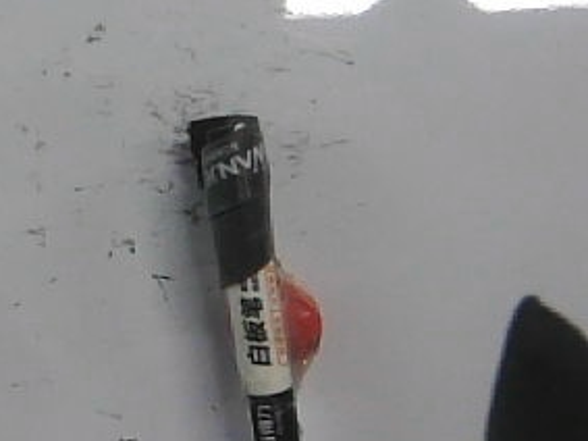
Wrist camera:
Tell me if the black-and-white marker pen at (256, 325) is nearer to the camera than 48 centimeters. yes
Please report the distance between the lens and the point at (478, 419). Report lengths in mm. 336 millimeters
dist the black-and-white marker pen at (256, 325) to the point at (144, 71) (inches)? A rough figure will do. 3 inches
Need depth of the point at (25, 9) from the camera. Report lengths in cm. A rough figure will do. 31 centimeters
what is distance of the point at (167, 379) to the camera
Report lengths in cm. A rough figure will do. 33 centimeters
